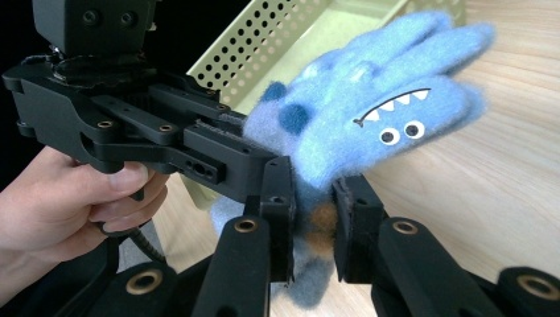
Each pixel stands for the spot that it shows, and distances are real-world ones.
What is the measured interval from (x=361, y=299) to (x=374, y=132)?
0.167 meters

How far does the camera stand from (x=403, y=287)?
5.1 cm

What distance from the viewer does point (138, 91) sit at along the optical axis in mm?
159

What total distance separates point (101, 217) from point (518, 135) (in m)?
0.279

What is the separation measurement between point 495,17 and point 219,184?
286mm

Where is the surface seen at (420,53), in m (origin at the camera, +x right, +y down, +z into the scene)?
(0.042, -0.031, 0.084)

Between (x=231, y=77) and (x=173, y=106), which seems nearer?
(x=173, y=106)

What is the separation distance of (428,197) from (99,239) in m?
0.231

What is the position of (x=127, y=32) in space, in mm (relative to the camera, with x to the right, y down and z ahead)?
(-85, -70, 159)

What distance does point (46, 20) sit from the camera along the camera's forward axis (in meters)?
0.134

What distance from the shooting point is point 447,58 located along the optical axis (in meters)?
0.083

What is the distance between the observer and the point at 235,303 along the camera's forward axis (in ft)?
0.144

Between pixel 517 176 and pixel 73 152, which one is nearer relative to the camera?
pixel 73 152

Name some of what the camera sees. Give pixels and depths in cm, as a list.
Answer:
- basket (291,40): 40.3 cm

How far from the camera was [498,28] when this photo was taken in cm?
24.6

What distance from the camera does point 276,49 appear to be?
15.74 inches

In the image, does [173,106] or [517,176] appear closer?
[173,106]

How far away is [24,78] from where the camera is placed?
0.126 m
